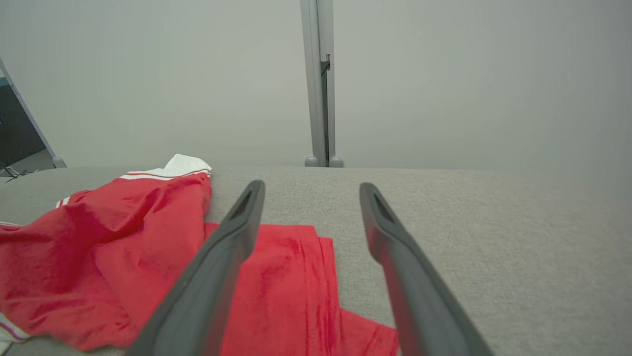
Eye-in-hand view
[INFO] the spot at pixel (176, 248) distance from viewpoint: 19.7 cm.
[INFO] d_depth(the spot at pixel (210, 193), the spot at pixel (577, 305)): 14.6 cm.
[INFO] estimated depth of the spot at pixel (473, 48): 49.0 cm.
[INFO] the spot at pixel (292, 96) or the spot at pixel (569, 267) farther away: The spot at pixel (292, 96).
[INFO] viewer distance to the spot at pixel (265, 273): 19.0 cm.
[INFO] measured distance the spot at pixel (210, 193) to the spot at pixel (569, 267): 37.3 cm.
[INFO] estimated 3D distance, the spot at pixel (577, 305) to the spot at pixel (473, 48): 50.3 cm.
